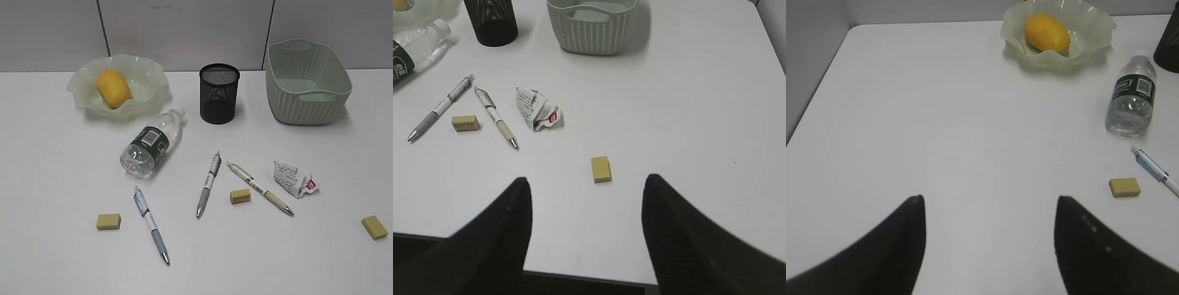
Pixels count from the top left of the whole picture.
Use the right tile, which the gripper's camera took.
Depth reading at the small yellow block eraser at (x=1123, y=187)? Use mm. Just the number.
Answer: 382
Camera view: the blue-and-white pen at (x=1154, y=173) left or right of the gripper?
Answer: right
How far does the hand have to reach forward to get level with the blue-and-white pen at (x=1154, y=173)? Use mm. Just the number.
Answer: 262
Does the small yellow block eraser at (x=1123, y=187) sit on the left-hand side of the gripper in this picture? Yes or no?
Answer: No
